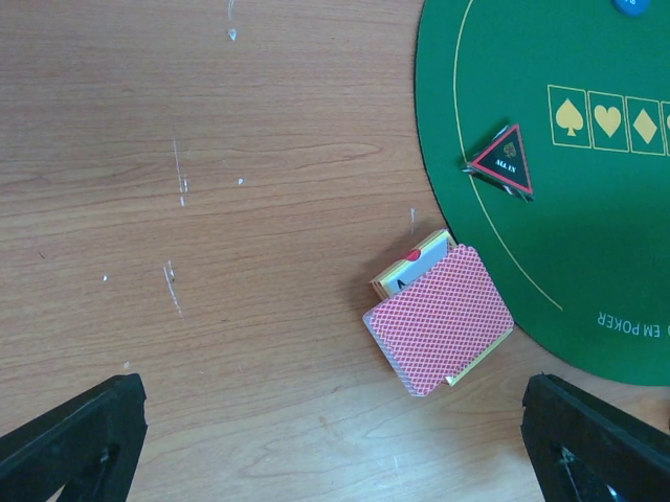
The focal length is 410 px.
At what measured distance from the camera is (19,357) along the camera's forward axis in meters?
0.231

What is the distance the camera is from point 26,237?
239 millimetres

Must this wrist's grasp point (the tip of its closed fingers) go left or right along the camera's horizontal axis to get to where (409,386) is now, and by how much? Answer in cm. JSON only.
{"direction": "right", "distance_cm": 5.1}

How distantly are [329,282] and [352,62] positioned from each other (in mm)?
169

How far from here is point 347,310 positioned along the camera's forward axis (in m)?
0.288

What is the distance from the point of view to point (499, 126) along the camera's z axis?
33.9 cm

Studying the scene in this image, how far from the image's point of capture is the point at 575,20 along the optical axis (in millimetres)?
376

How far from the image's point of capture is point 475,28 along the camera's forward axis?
34.4cm

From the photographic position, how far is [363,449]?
28.0cm

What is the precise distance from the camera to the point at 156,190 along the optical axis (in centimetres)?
26.2

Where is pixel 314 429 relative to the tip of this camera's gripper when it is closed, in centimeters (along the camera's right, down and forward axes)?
(-1.2, 8.3, 17.8)

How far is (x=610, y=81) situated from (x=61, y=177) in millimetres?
462

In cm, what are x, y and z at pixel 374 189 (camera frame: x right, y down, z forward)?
(3.2, -4.7, 30.4)

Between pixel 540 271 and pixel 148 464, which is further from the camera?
pixel 540 271

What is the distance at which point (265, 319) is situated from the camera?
272 mm

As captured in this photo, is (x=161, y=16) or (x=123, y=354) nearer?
(x=123, y=354)

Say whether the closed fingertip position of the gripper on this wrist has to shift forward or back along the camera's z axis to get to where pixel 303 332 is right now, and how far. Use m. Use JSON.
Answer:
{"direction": "forward", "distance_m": 0.183}

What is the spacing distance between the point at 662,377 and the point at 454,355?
0.232 metres

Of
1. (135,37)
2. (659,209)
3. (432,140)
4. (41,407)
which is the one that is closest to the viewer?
(41,407)

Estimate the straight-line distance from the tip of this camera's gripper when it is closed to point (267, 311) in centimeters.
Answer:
18.3

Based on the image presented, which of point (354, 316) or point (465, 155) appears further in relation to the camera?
point (465, 155)

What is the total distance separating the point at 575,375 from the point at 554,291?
0.073 m

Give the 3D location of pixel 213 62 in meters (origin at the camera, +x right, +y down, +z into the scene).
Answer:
(-0.081, -0.132, 0.280)

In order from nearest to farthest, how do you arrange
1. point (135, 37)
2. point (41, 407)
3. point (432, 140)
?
point (41, 407)
point (135, 37)
point (432, 140)

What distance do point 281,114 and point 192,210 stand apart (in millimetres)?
93

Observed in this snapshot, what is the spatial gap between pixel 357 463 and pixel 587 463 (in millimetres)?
232

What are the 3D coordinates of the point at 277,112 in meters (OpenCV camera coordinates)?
(-0.038, -0.100, 0.290)
